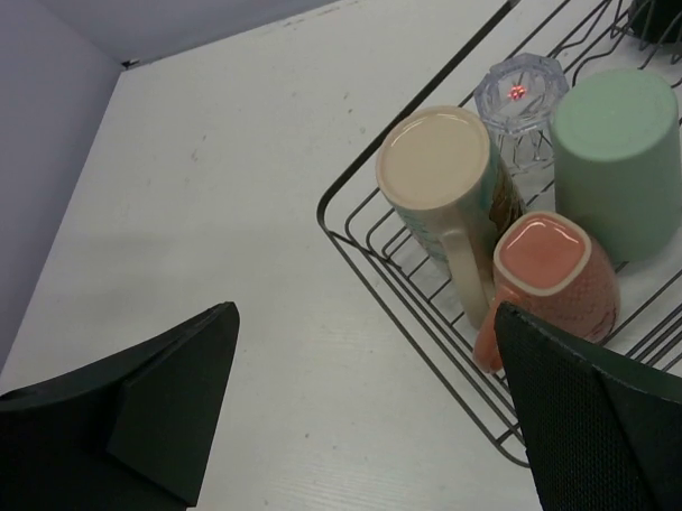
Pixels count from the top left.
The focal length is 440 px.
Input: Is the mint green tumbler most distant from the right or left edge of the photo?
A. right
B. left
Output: B
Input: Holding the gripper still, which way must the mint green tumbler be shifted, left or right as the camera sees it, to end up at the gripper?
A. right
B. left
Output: B
